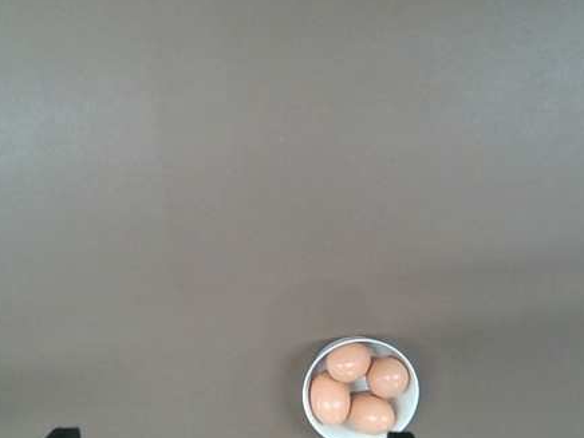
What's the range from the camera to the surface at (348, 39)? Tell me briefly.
The surface at (348, 39) sits 53.3 centimeters from the camera.
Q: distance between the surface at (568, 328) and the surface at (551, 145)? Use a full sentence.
The vector from the surface at (568, 328) to the surface at (551, 145) has a length of 20.0 centimeters.
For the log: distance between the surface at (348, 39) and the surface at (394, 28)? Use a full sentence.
The distance from the surface at (348, 39) to the surface at (394, 28) is 4.7 centimeters.
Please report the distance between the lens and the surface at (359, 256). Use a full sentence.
Along the camera's viewing axis, the surface at (359, 256) is 55.3 centimeters out.
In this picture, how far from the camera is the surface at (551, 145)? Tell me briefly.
The camera depth at the surface at (551, 145) is 55.0 centimeters.
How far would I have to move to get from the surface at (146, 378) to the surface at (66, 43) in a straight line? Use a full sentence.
A straight line from the surface at (146, 378) to the surface at (66, 43) would be 36.0 centimeters long.
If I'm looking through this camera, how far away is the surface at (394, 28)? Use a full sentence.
The camera sees the surface at (394, 28) at a depth of 53.4 centimeters.
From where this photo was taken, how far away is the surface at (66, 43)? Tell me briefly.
The camera depth at the surface at (66, 43) is 52.2 centimeters.
